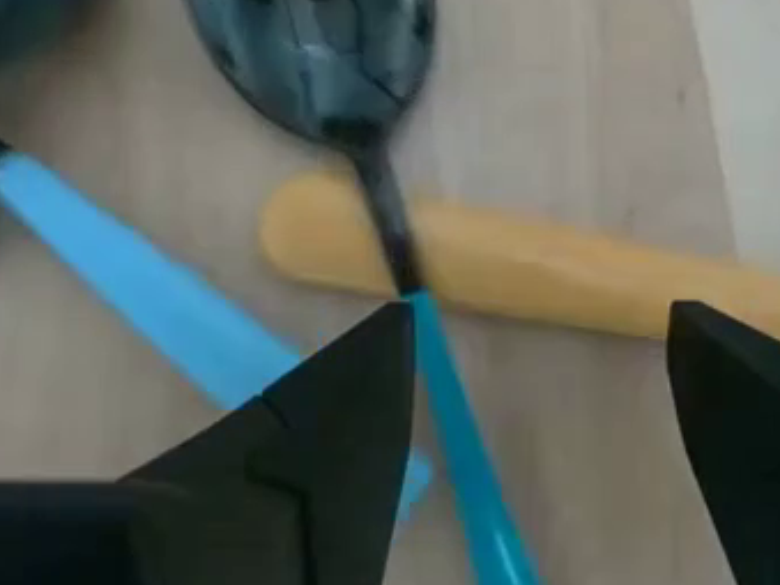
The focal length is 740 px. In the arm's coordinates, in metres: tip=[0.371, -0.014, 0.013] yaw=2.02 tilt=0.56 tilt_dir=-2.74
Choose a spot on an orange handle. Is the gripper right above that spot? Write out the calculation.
Orange handle: pixel (560, 272)
Going straight down, the gripper lands at: (527, 330)
Error right in the picture ≈ 0.004 m
Error up in the picture ≈ 0.009 m
Picture right, in the arm's axes = (cos(yaw), sin(yaw)) = (cos(2.02), sin(2.02)) = (-0.434, 0.901)
Picture up, in the arm's axes = (-sin(yaw), cos(yaw)) = (-0.901, -0.434)
Move = error right * picture right + error up * picture up = 0.004 * (-0.434, 0.901) + 0.009 * (-0.901, -0.434) = (-0.010, 0.000) m
New position = tip + move = (0.371, -0.014) + (-0.010, 0.000) = (0.361, -0.014) m
Length of the move = sqrt((-0.010)^2 + 0.000^2) = 0.010 m
Lined up (within 0.02 m)? 0.010 < 0.02, so yes
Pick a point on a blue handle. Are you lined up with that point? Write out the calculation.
Blue handle: pixel (463, 436)
Going straight down, the gripper lands at: (527, 330)
Error right in the picture ≈ -0.011 m
Error up in the picture ≈ -0.018 m
Picture right, in the arm's axes = (cos(yaw), sin(yaw)) = (cos(2.02), sin(2.02)) = (-0.434, 0.901)
Picture up, in the arm's axes = (-sin(yaw), cos(yaw)) = (-0.901, -0.434)
Move = error right * picture right + error up * picture up = -0.011 * (-0.434, 0.901) + (-0.018) * (-0.901, -0.434) = (0.021, -0.002) m
New position = tip + move = (0.371, -0.014) + (0.021, -0.002) = (0.392, -0.016) m
Length of the move = sqrt(0.021^2 + (-0.002)^2) = 0.021 m
Lined up (within 0.02 m)? 0.021 >= 0.02, so no
